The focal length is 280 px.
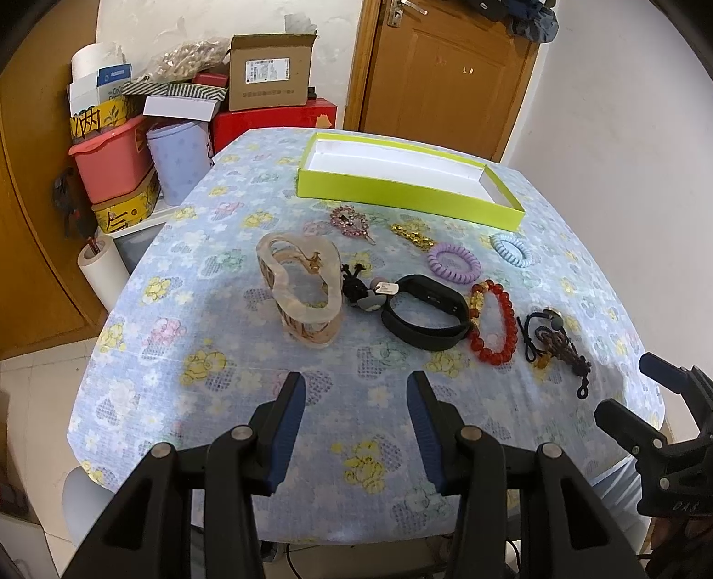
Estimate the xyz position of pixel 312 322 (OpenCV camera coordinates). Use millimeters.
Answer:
(-24, 18, 153)

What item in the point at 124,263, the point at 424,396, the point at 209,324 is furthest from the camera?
the point at 124,263

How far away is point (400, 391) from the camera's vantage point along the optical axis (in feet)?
0.535

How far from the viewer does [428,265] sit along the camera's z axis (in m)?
0.246

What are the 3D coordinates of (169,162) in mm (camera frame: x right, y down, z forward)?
(-521, -366, 611)

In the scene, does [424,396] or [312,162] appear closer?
[424,396]

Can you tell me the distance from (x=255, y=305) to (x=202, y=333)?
0.043 m

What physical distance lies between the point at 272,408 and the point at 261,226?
204mm

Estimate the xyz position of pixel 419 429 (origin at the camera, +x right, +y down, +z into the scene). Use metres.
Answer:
(0.023, 0.050, 0.092)

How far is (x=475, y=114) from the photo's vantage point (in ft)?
3.489

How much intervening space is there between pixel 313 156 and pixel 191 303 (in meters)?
0.289

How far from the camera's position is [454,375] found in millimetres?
175

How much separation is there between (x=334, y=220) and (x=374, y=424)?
19.1 centimetres

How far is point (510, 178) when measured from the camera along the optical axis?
48.6 cm

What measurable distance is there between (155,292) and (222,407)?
0.115 metres

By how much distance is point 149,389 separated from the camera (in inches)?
5.29

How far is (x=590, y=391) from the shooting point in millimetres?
175

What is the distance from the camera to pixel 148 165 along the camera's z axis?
0.635 metres

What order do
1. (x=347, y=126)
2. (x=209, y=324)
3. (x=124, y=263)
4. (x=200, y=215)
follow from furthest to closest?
1. (x=347, y=126)
2. (x=124, y=263)
3. (x=200, y=215)
4. (x=209, y=324)

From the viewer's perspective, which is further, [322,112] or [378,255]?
[322,112]

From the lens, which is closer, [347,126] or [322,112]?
[322,112]

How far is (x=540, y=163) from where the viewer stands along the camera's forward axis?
113.9 centimetres
